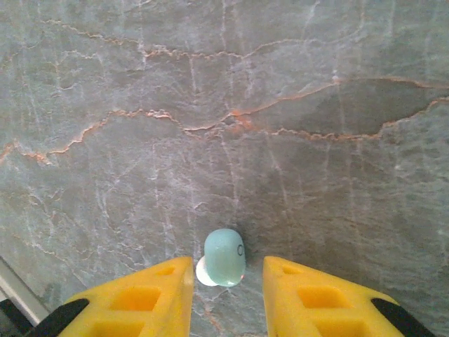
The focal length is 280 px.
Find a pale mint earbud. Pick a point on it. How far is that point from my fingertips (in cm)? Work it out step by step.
Where the fingertips would meet: at (228, 269), depth ≈ 9.3 cm
Pale mint earbud: at (222, 266), depth ≈ 10.1 cm
Ahead = object depth − fingertip depth = 10.1 − 9.3 = 0.8 cm
Right of the fingertips ≈ -0.2 cm
Down from the fingertips ≈ 0.2 cm
Distance = √(ahead² + right² + down²) = √(0.8² + (-0.2)² + 0.2²) = 0.8 cm
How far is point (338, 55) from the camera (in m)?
0.082
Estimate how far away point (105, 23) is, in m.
0.135
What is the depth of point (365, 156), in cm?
8.1
